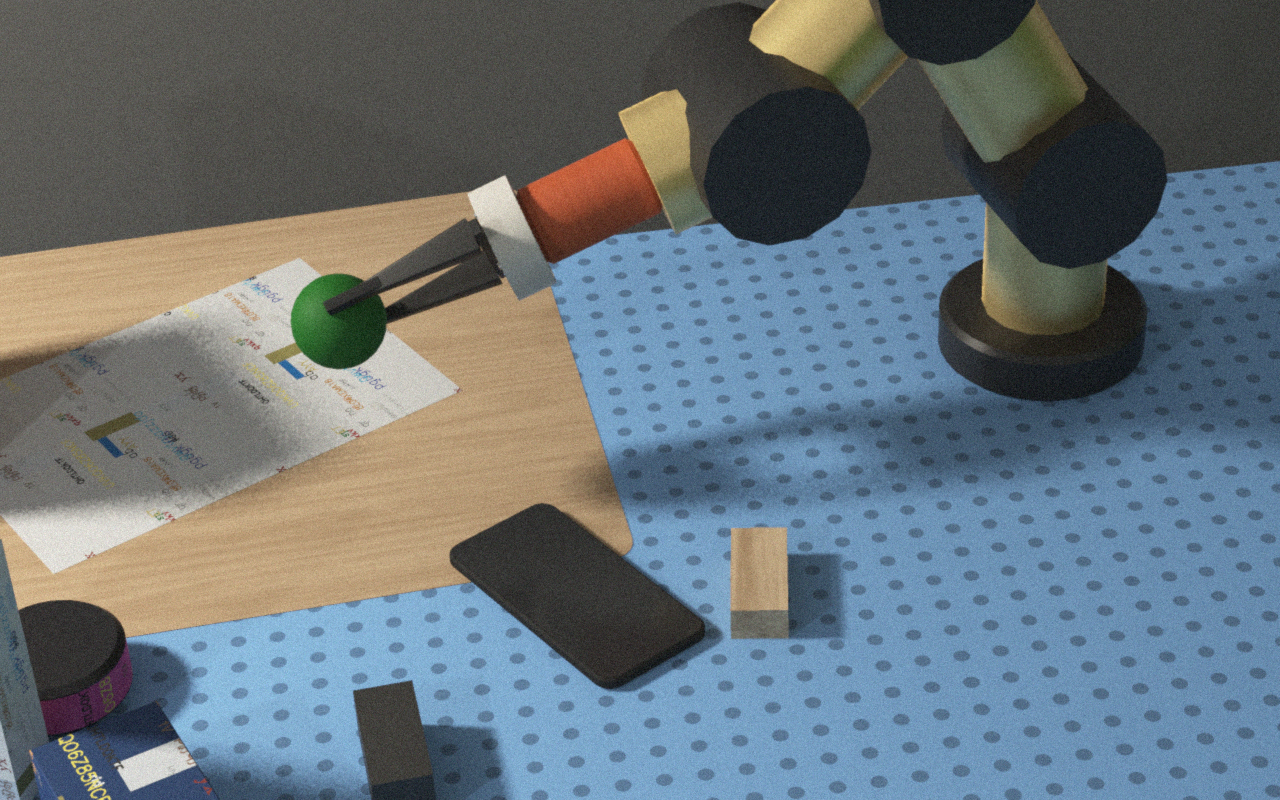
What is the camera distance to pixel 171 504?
64.30 inches

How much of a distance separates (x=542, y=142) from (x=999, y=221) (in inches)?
25.83

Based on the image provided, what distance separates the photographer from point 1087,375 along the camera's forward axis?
65.87 inches

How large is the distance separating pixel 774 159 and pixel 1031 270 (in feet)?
0.794

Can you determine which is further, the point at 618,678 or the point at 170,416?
the point at 170,416

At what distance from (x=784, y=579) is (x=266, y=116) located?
2.746 ft

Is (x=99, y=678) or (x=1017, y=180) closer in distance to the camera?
(x=99, y=678)

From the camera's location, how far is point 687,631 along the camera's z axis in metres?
1.504

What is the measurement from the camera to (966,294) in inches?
67.99

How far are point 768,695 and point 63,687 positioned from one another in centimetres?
39.2

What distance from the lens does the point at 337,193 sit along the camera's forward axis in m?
2.226

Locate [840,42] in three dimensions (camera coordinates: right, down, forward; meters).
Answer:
(0.115, -0.205, 1.503)

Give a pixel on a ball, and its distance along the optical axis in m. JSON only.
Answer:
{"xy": [340, 329], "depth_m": 1.522}

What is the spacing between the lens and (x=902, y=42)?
1.500 meters

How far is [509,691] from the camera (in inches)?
58.33

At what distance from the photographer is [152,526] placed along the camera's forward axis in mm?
1616

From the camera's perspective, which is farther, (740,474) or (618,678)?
(740,474)

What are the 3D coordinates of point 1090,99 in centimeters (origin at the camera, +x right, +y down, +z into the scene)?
(27.6, -18.4, 160.4)

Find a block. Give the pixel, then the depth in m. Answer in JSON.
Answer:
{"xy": [759, 583], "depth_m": 1.516}
